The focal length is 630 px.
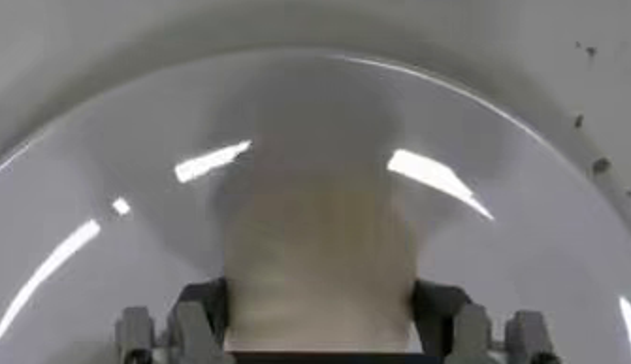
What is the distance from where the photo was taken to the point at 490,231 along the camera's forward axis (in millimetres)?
256

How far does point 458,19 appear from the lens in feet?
0.862

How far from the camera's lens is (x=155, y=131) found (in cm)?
22.0

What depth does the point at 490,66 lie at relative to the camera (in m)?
0.267

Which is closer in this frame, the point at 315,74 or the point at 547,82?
the point at 315,74

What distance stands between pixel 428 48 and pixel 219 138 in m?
0.097

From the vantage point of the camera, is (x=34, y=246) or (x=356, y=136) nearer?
(x=34, y=246)

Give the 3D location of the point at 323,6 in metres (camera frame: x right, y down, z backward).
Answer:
(0.003, -0.071, -0.251)

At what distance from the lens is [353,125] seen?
238mm

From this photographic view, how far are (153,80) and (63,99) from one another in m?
0.044

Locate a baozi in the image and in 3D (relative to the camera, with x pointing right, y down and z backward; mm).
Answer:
(313,257), at (-1, 28, -235)

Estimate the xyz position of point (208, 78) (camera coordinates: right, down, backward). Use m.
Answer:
(-0.038, -0.037, -0.218)

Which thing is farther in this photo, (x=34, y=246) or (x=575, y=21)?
(x=575, y=21)

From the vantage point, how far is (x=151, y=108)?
0.709 feet

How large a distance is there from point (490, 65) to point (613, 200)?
83mm

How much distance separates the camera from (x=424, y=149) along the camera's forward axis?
244 millimetres

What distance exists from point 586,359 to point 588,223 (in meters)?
0.059

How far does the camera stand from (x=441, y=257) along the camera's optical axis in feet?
0.841
